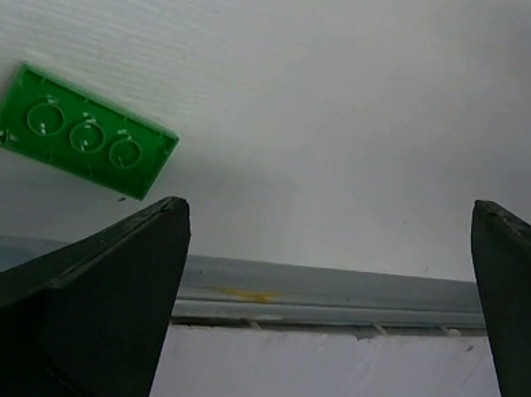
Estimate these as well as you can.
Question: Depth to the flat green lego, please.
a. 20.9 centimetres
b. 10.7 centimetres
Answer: a.

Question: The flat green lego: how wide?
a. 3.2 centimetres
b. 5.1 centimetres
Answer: a.

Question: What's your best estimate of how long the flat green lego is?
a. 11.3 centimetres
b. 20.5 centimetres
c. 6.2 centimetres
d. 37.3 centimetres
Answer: c.

